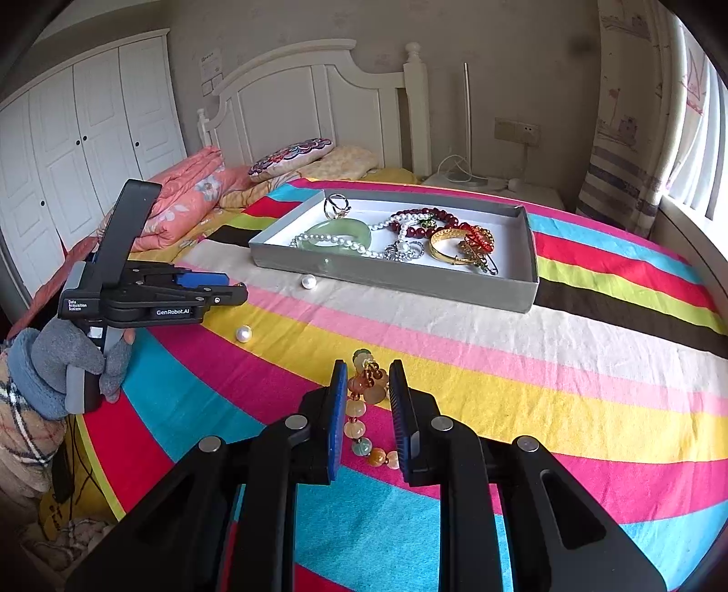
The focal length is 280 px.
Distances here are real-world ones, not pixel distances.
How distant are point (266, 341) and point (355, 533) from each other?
159 millimetres

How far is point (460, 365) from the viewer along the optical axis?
179 mm

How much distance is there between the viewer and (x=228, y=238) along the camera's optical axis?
1.279ft

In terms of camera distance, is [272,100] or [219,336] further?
[272,100]

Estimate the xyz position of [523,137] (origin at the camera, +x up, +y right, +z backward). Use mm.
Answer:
(614, 588, -799)

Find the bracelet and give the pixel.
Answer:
[357,408]

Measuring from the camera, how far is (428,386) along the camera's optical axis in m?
0.171

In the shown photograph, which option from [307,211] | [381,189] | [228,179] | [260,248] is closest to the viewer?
[260,248]

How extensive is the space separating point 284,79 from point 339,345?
1420mm

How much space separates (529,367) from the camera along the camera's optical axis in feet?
0.551

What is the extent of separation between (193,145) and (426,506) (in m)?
2.440

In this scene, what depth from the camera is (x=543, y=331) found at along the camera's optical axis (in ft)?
0.622

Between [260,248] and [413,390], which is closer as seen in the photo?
[413,390]

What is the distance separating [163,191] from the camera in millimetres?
812

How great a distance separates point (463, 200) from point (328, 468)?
344 millimetres

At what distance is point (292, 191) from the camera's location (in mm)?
518

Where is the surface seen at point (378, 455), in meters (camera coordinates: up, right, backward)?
(-0.080, 0.007, -0.130)

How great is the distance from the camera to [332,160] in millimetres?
974
